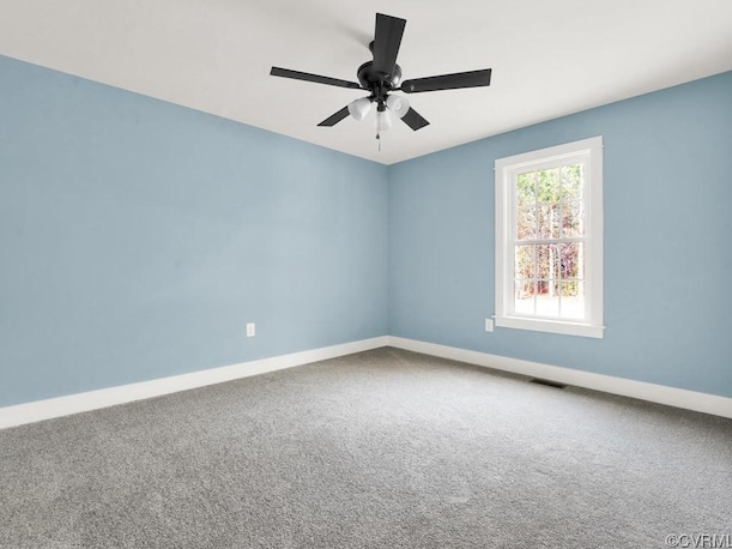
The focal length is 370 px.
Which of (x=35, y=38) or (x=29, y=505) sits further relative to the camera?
(x=35, y=38)

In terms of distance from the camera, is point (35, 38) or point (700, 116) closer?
point (35, 38)

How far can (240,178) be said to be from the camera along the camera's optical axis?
143 inches

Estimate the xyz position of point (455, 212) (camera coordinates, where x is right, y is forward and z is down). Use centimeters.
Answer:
(104, 429, -72)

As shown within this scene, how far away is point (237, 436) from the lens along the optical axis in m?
2.35

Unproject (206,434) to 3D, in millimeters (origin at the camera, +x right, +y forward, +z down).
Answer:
(-1022, 2382, 1024)

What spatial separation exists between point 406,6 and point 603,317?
2860 millimetres

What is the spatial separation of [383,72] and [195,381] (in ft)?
9.63

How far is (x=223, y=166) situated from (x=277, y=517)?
9.76ft

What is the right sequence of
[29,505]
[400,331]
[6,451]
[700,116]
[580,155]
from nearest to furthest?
[29,505] → [6,451] → [700,116] → [580,155] → [400,331]

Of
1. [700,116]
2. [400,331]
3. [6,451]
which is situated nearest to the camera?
[6,451]

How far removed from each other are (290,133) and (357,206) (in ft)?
4.03

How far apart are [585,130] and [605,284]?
1.39m

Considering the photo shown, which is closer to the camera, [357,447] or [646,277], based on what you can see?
[357,447]

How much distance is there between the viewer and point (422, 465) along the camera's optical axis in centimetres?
201

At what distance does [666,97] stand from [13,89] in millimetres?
4742

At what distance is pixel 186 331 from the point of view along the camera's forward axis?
3282 mm

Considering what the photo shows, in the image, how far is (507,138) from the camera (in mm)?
3833

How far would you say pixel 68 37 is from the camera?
2255 millimetres

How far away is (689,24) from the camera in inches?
83.1

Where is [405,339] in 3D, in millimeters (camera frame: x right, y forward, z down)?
(516, 4837, 850)

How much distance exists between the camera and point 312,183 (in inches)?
166

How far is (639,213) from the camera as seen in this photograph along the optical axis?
301 centimetres
